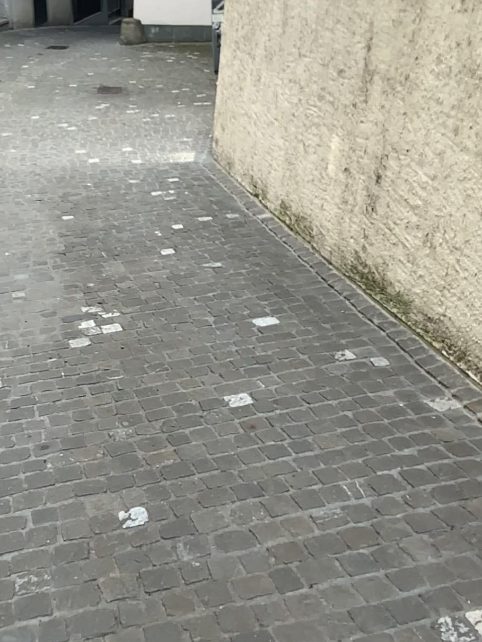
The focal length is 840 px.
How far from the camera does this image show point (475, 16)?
10.4 ft

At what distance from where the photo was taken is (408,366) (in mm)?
3548

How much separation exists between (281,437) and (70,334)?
1389mm

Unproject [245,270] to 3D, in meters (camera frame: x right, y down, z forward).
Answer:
(0.02, -0.28, 4.71)

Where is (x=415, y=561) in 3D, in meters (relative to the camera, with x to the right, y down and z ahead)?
(0.48, 0.66, 2.35)

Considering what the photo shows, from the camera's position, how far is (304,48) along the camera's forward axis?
16.4 ft

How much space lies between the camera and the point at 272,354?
370cm

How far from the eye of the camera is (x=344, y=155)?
177 inches

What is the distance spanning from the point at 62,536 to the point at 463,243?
1904 millimetres

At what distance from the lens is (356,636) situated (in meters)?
2.07

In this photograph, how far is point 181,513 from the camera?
259 centimetres

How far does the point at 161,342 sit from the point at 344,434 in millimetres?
1136

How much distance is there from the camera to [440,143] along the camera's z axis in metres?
3.49

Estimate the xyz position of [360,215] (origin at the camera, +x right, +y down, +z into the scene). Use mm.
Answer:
(608, -539, 4341)

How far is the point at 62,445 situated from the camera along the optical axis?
9.85 ft

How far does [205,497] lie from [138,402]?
2.41ft
